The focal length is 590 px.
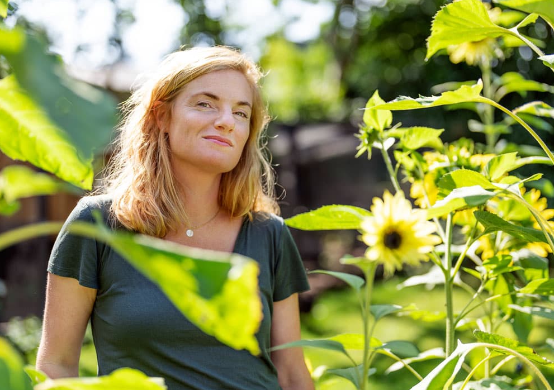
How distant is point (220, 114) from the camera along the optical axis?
1228 mm

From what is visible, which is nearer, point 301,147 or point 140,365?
point 140,365

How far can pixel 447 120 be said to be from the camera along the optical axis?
460 cm

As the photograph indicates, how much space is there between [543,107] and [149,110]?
33.1 inches

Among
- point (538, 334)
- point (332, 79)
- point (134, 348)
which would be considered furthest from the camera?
point (332, 79)

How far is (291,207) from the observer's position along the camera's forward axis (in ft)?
19.2

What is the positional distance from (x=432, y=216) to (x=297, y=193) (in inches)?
217

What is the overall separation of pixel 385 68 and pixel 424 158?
4.71 meters

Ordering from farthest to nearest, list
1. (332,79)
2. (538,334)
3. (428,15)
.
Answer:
(332,79) → (428,15) → (538,334)

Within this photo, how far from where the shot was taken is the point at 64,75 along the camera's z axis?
1.12 ft

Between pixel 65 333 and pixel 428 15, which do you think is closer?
pixel 65 333

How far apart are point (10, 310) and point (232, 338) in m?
4.17

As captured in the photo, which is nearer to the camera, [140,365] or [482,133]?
[140,365]

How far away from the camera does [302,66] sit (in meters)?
15.8

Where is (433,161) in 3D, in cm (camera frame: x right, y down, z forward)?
(29, -6, 110)

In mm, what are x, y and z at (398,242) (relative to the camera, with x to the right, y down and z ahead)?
(141, 55, 685)

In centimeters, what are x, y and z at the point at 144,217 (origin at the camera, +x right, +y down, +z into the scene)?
(-28, 5, 124)

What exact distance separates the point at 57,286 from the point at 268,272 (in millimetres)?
433

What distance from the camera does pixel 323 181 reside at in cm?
689

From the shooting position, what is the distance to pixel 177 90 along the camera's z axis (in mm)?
1291

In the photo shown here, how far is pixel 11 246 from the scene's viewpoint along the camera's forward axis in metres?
4.26

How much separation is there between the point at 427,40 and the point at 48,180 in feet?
2.42

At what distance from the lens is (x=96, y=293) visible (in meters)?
1.19
